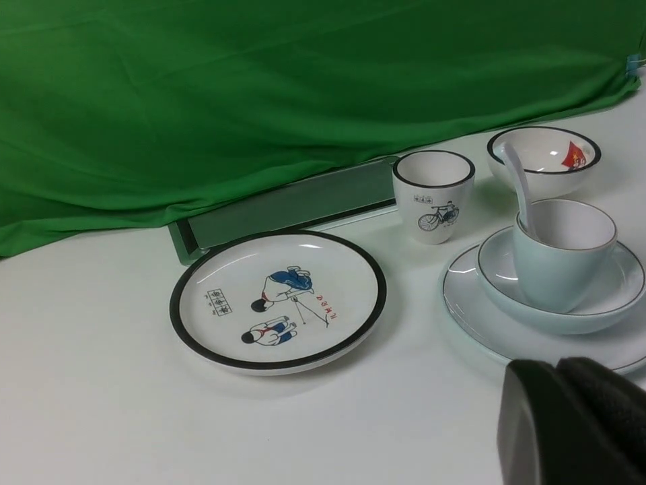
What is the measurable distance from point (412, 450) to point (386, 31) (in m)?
0.474

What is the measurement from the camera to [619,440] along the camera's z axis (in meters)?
0.093

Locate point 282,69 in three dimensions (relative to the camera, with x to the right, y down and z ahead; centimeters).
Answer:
(-4.5, -19.0, 67.0)

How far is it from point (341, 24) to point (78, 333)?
0.419m

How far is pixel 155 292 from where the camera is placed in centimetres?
57.4

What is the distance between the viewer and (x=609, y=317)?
1.462 feet

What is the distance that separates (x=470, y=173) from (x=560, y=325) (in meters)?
0.172

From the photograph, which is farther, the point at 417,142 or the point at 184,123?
the point at 417,142

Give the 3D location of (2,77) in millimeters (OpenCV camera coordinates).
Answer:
(-302, -156, 573)

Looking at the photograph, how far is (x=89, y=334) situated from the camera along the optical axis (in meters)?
0.530

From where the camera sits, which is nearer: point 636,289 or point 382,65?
point 636,289

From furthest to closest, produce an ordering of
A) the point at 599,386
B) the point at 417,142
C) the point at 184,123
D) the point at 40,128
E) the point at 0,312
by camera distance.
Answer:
the point at 417,142, the point at 184,123, the point at 40,128, the point at 0,312, the point at 599,386

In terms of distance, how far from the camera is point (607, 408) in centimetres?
9.6

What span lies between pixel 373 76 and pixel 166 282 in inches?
13.44

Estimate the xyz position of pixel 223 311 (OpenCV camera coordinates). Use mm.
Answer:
(-88, 61, 534)

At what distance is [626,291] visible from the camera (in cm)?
47.9

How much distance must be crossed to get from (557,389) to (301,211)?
58.0cm

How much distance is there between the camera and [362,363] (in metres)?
0.482

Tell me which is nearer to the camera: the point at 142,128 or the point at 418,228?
the point at 418,228

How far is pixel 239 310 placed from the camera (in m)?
0.535

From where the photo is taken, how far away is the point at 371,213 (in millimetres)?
666

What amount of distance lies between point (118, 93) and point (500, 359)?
44.5 centimetres

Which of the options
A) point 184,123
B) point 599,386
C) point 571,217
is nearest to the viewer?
point 599,386
